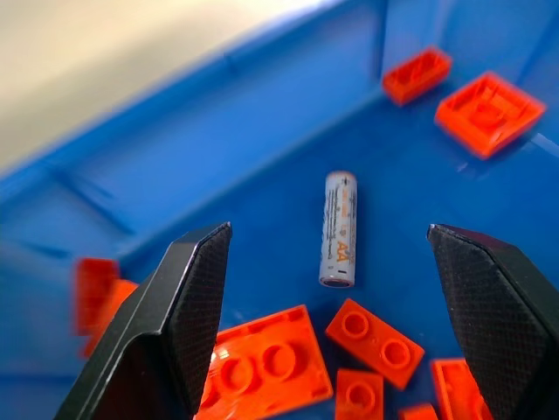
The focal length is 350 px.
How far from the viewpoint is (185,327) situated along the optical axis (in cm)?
6.5

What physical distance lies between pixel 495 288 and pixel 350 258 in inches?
2.84

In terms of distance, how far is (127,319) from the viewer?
61 mm

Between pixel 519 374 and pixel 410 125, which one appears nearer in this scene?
pixel 519 374

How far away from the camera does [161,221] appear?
0.514 feet

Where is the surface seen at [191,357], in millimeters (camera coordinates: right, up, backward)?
(-16, -29, -68)

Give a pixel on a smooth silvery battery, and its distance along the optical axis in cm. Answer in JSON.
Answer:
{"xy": [340, 228], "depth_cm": 14.5}

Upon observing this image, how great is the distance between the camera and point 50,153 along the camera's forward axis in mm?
119

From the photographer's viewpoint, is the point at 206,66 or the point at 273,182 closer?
the point at 206,66

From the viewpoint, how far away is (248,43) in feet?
0.442

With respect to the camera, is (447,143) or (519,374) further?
(447,143)

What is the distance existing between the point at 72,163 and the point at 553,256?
0.188m

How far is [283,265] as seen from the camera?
5.93 inches

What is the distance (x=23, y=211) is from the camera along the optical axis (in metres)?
0.123

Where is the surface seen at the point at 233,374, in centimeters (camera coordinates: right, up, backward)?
(-1.4, -5.7, -12.0)

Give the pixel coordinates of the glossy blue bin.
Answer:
[262, 122]

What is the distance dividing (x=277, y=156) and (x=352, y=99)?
51 millimetres

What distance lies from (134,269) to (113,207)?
0.103 ft

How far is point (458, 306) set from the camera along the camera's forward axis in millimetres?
85
